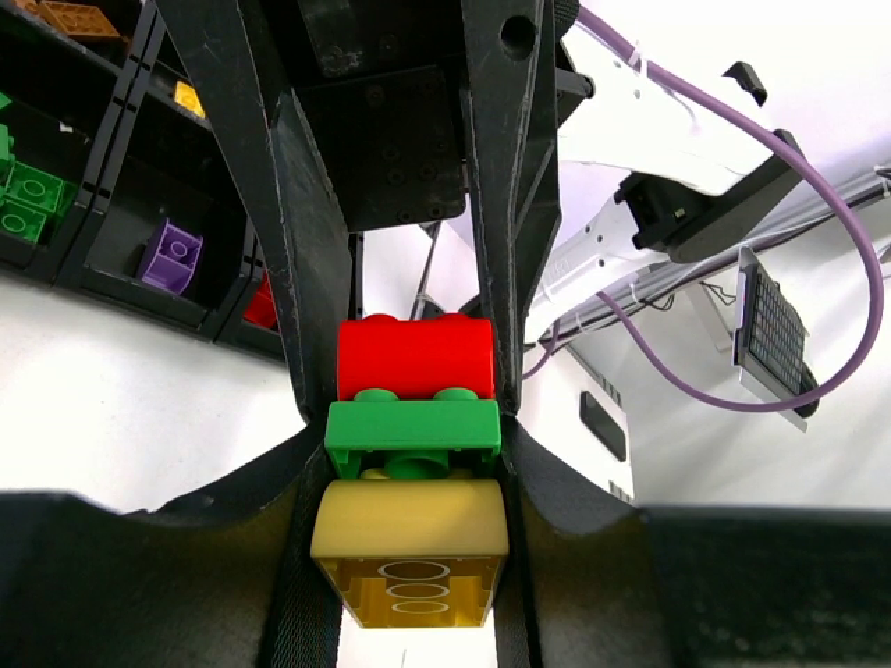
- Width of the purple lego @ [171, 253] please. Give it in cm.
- 4.2 centimetres.
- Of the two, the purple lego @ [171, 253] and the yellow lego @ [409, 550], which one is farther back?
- The purple lego.
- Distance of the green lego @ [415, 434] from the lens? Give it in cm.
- 9.4 centimetres.
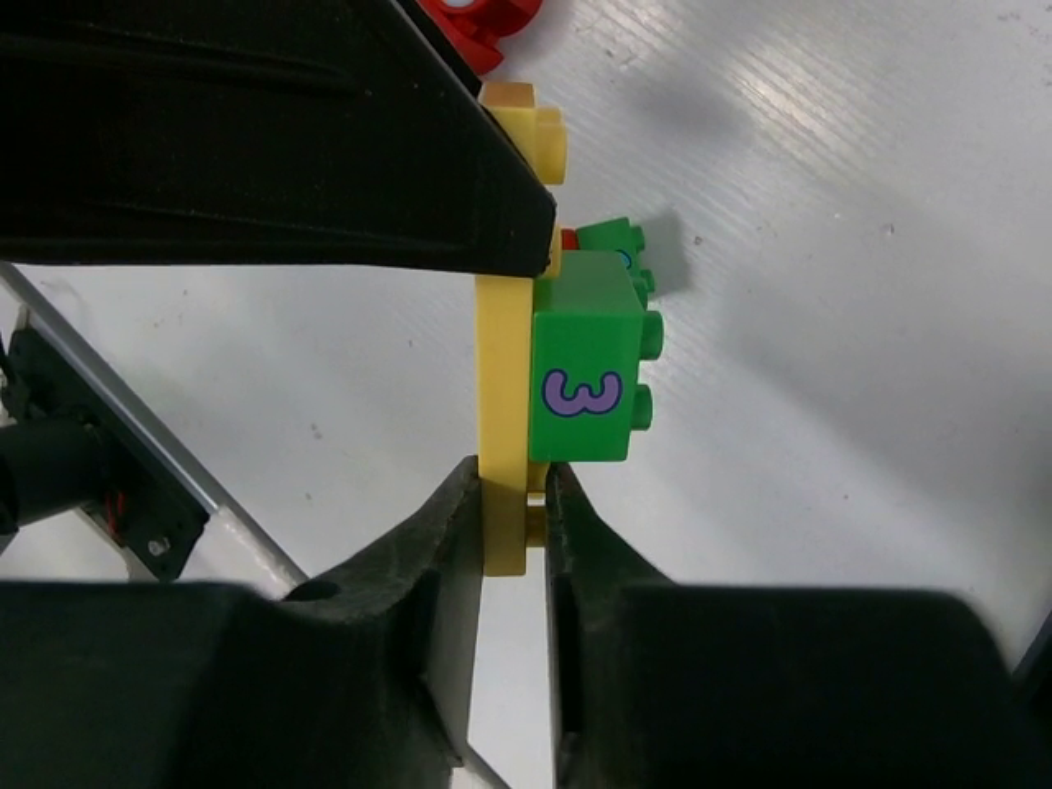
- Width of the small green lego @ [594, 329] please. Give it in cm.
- 2.2 centimetres.
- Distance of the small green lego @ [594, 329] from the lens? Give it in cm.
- 11.2 centimetres.
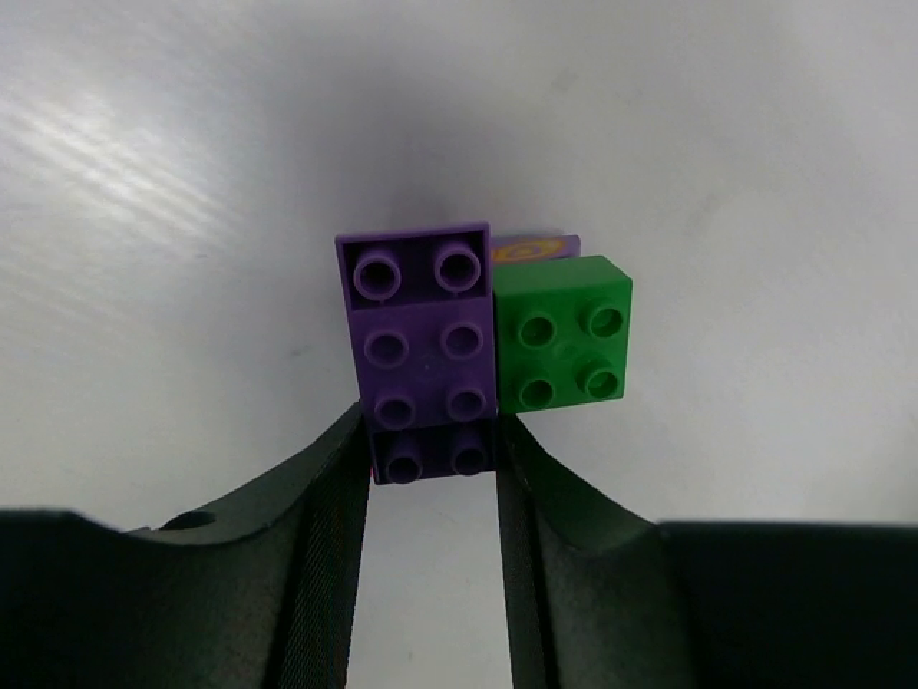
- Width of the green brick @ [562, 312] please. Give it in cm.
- 2.9 centimetres.
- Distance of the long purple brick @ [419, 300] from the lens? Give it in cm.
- 11.6 centimetres.
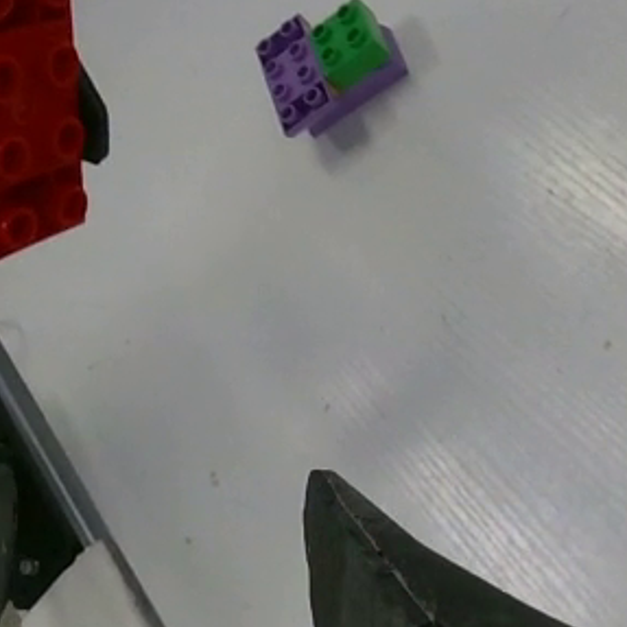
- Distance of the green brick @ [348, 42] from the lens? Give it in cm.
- 43.5 centimetres.
